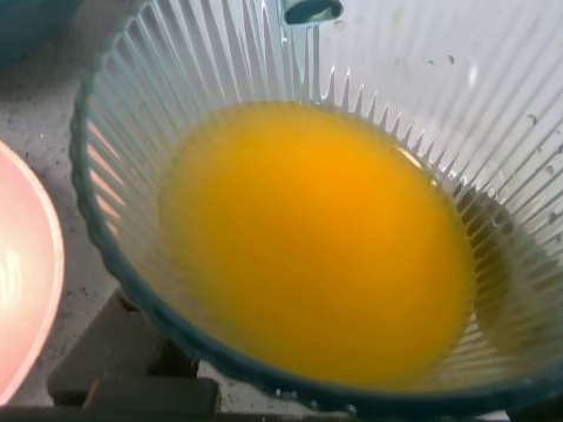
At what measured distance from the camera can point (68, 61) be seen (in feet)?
0.908

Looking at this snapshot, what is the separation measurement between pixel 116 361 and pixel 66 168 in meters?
0.199

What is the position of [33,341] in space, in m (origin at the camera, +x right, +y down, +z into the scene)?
(-0.079, 0.042, 0.126)

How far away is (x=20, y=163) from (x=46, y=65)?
155 mm

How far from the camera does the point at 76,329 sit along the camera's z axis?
0.194 m

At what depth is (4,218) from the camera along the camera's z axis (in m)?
0.164

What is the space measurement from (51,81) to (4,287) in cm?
15.6

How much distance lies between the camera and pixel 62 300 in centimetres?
19.9

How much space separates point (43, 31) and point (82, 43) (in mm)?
62

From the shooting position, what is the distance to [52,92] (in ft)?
0.848

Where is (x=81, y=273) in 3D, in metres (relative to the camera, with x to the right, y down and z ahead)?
(-0.106, 0.033, 0.209)

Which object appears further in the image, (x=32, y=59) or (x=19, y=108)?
(x=32, y=59)

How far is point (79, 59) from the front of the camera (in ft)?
0.922

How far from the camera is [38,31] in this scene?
0.224 metres

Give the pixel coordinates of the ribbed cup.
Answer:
(545, 141)

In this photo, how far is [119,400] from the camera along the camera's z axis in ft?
0.205
